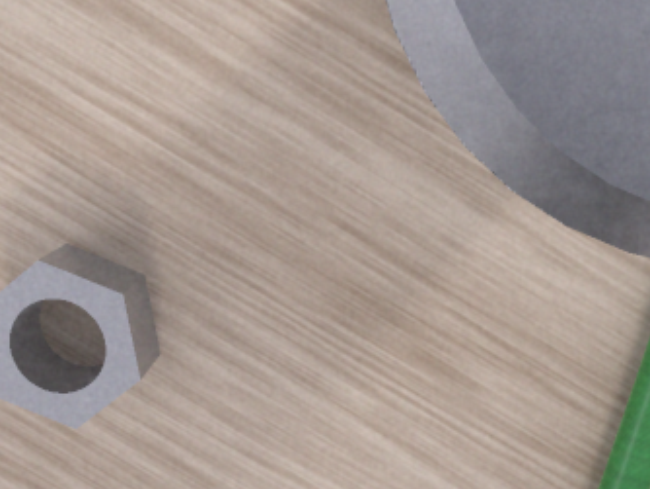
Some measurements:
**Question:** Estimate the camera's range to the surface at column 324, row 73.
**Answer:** 7.6 in

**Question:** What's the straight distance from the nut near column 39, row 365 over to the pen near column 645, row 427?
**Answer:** 5.1 in

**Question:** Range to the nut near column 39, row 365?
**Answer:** 7.9 in

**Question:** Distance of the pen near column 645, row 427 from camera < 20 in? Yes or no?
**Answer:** yes

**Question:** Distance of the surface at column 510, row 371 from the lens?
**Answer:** 8.0 in

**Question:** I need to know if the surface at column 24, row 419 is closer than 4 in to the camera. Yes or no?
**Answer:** no

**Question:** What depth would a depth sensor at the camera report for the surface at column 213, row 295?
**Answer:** 8.1 in

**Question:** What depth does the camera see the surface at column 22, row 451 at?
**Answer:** 8.5 in

